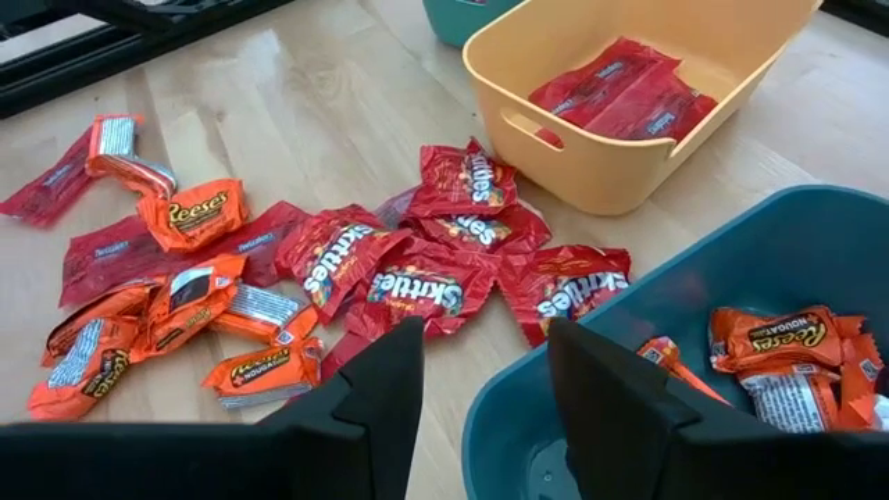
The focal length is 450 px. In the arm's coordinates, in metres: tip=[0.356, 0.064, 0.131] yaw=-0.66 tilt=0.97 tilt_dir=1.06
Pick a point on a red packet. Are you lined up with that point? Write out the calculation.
Red packet: at (38, 203)
Spot straight below the gripper: (518, 423)
Error right in the image ~ -0.382 m
Error up in the image ~ 0.195 m
Image right, in the arm's axes = (cos(yaw), sin(yaw)) = (cos(-0.66), sin(-0.66)) = (0.790, -0.613)
Image up, in the arm's axes = (-sin(yaw), cos(yaw)) = (0.613, 0.790)
Move = error right * image right + error up * image up = -0.382 * (0.790, -0.613) + 0.195 * (0.613, 0.790) = (-0.182, 0.388) m
New position = tip + move = (0.356, 0.064) + (-0.182, 0.388) = (0.174, 0.452) m
Length of the move = sqrt((-0.182)**2 + 0.388**2) = 0.429 m
Lined up (within 0.02 m)? 0.429 >= 0.02, so no
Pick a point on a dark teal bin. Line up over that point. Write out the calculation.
Dark teal bin: at (798, 256)
Spot straight below the gripper: (518, 423)
Error right in the image ~ 0.138 m
Error up in the image ~ 0.074 m
Image right, in the arm's axes = (cos(yaw), sin(yaw)) = (cos(-0.66), sin(-0.66)) = (0.790, -0.613)
Image up, in the arm's axes = (-sin(yaw), cos(yaw)) = (0.613, 0.790)
Move = error right * image right + error up * image up = 0.138 * (0.790, -0.613) + 0.074 * (0.613, 0.790) = (0.154, -0.026) m
New position = tip + move = (0.356, 0.064) + (0.154, -0.026) = (0.510, 0.038) m
Length of the move = sqrt(0.154**2 + (-0.026)**2) = 0.156 m
Already lined up (within 0.02 m)? 0.156 >= 0.02, so no
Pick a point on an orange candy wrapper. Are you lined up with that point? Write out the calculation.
Orange candy wrapper: at (186, 220)
Spot straight below the gripper: (518, 423)
Error right in the image ~ -0.222 m
Error up in the image ~ 0.151 m
Image right, in the arm's axes = (cos(yaw), sin(yaw)) = (cos(-0.66), sin(-0.66)) = (0.790, -0.613)
Image up, in the arm's axes = (-sin(yaw), cos(yaw)) = (0.613, 0.790)
Move = error right * image right + error up * image up = -0.222 * (0.790, -0.613) + 0.151 * (0.613, 0.790) = (-0.083, 0.255) m
New position = tip + move = (0.356, 0.064) + (-0.083, 0.255) = (0.273, 0.319) m
Length of the move = sqrt((-0.083)**2 + 0.255**2) = 0.268 m
Lined up (within 0.02 m)? 0.268 >= 0.02, so no
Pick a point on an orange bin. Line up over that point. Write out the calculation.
Orange bin: at (727, 35)
Spot straight below the gripper: (518, 423)
Error right in the image ~ 0.173 m
Error up in the image ~ 0.272 m
Image right, in the arm's axes = (cos(yaw), sin(yaw)) = (cos(-0.66), sin(-0.66)) = (0.790, -0.613)
Image up, in the arm's axes = (-sin(yaw), cos(yaw)) = (0.613, 0.790)
Move = error right * image right + error up * image up = 0.173 * (0.790, -0.613) + 0.272 * (0.613, 0.790) = (0.303, 0.109) m
New position = tip + move = (0.356, 0.064) + (0.303, 0.109) = (0.659, 0.173) m
Length of the move = sqrt(0.303**2 + 0.109**2) = 0.322 m
Already lined up (within 0.02 m)? 0.322 >= 0.02, so no
